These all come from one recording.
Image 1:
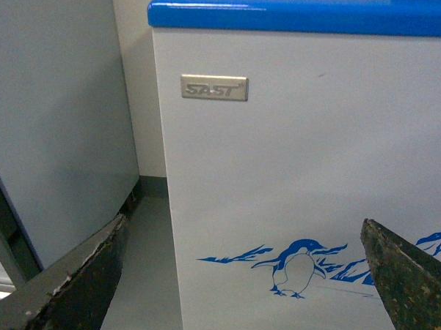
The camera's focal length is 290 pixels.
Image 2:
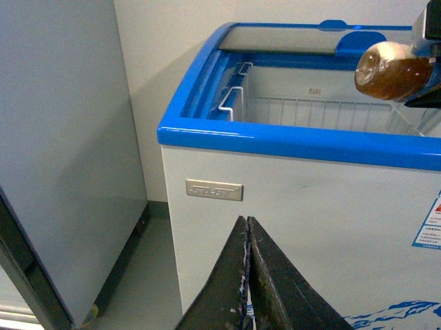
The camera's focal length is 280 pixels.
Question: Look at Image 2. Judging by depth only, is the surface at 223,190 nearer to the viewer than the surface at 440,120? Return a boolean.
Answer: True

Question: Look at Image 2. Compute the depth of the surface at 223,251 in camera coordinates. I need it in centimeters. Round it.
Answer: Roughly 8 cm.

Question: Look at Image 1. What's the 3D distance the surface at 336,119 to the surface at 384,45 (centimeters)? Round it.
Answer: Roughly 8 cm.

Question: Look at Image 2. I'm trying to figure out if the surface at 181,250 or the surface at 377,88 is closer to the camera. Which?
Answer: It's the surface at 377,88.

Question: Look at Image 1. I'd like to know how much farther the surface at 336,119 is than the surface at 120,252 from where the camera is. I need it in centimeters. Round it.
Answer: It's 21 cm deeper.

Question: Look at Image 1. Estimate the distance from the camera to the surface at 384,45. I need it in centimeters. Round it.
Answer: Approximately 27 cm.

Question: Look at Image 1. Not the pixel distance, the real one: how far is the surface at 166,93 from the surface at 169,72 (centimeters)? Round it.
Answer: I get 2 cm.

